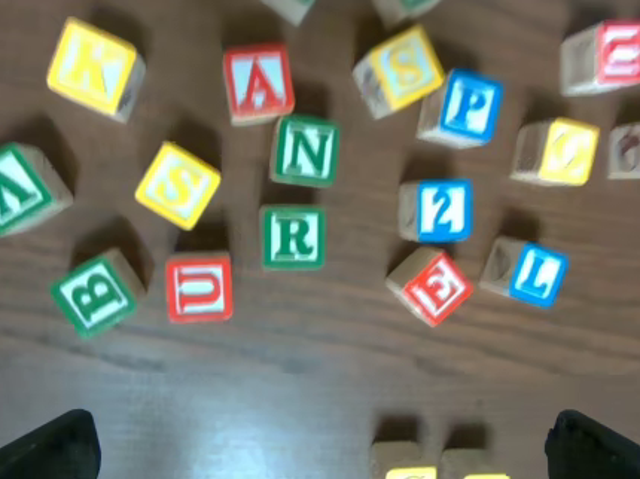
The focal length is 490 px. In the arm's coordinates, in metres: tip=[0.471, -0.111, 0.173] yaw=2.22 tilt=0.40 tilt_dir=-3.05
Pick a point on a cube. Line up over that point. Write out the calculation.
Cube: at (177, 186)
Where the gripper would land: (247, 290)
Gap right in the picture: about -0.034 m
Gap up in the picture: about 0.055 m
Picture right, in the arm's axes = (cos(yaw), sin(yaw)) = (cos(2.22), sin(2.22)) = (-0.605, 0.797)
Picture up, in the arm's axes = (-sin(yaw), cos(yaw)) = (-0.797, -0.605)
Move = gap right * picture right + gap up * picture up = -0.034 * (-0.605, 0.797) + 0.055 * (-0.797, -0.605) = (-0.023, -0.060) m
Goal = tip + move = (0.471, -0.111) + (-0.023, -0.060) = (0.448, -0.171) m
Distance to move = sqrt((-0.023)^2 + (-0.060)^2) = 0.064 m
Already lined up (within 0.02 m)? 0.064 >= 0.02, so no
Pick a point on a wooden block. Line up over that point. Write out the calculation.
Wooden block: at (98, 292)
Where the gripper would land: (247, 290)
Gap right in the picture: about -0.071 m
Gap up in the picture: about 0.005 m
Picture right, in the arm's axes = (cos(yaw), sin(yaw)) = (cos(2.22), sin(2.22)) = (-0.605, 0.797)
Picture up, in the arm's axes = (-sin(yaw), cos(yaw)) = (-0.797, -0.605)
Move = gap right * picture right + gap up * picture up = -0.071 * (-0.605, 0.797) + 0.005 * (-0.797, -0.605) = (0.039, -0.060) m
Goal = tip + move = (0.471, -0.111) + (0.039, -0.060) = (0.510, -0.171) m
Distance to move = sqrt(0.039^2 + (-0.060)^2) = 0.072 m
Already lined up (within 0.02 m)? 0.072 >= 0.02, so no
